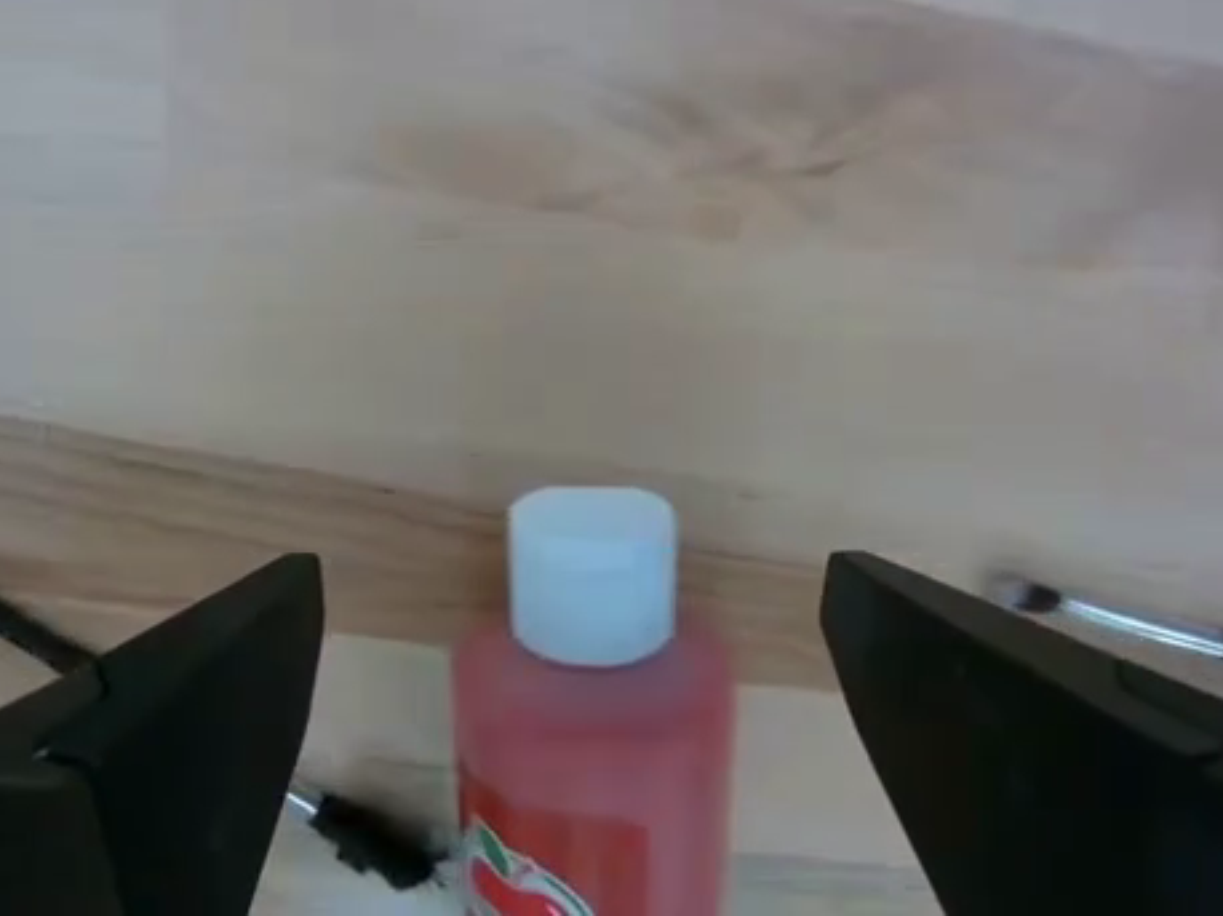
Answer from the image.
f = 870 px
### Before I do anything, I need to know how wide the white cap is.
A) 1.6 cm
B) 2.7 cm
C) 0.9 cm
B

